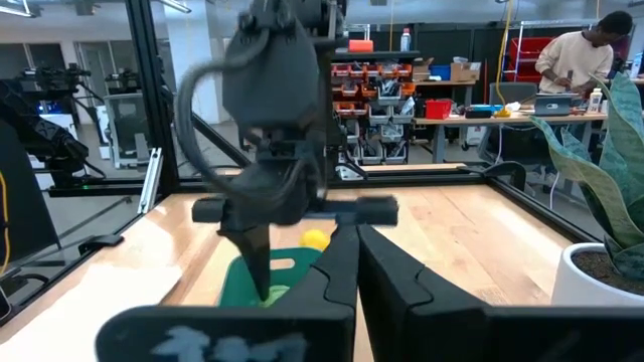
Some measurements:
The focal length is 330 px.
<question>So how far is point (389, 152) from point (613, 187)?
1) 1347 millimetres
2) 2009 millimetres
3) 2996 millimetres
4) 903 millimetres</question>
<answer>2</answer>
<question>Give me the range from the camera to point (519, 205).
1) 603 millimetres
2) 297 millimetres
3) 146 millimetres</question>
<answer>1</answer>
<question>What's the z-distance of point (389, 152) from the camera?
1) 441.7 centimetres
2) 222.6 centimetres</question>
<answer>2</answer>
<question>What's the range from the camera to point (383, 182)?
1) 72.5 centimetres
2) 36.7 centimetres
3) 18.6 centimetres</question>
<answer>1</answer>
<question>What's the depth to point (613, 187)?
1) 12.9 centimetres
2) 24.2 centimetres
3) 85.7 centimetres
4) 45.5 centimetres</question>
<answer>2</answer>
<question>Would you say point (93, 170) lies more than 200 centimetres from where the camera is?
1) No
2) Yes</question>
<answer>1</answer>
